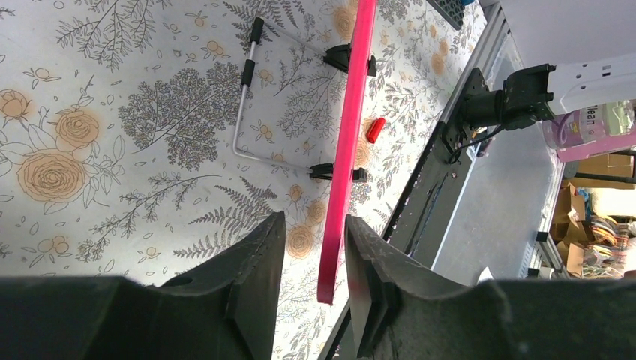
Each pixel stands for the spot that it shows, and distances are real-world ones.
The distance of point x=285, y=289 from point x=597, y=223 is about 3.237 m.
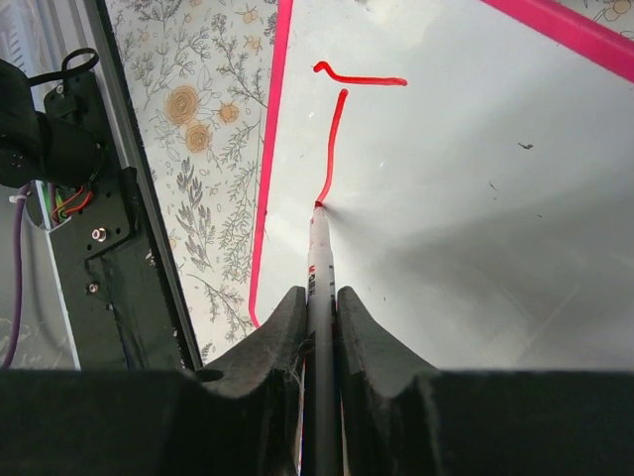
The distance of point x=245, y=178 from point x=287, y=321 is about 0.296 m.
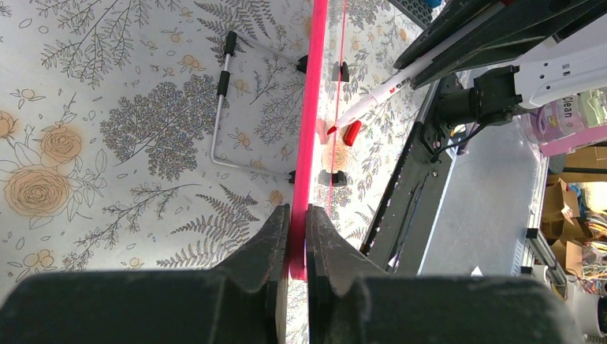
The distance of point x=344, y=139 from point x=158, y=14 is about 0.270 m.
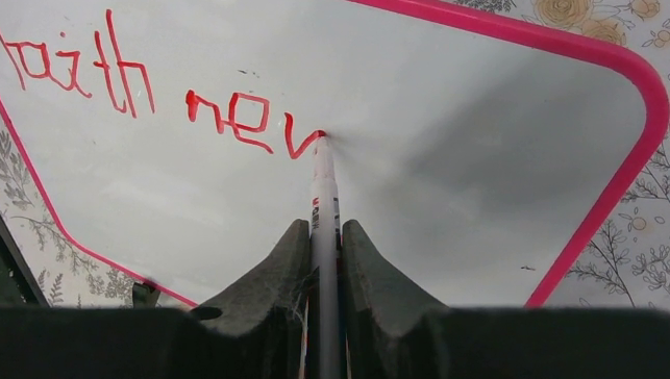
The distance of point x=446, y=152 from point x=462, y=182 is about 0.015 m.
